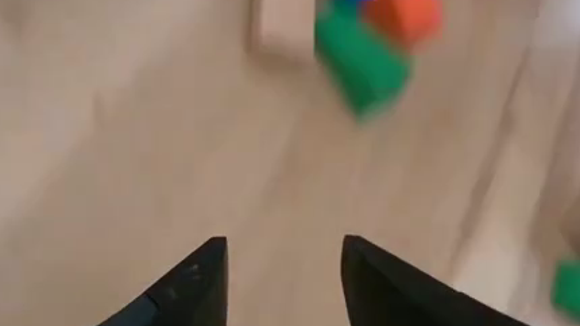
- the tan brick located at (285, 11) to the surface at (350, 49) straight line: 3.8 cm
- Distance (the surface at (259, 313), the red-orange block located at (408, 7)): 16.5 cm
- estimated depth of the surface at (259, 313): 18.2 cm
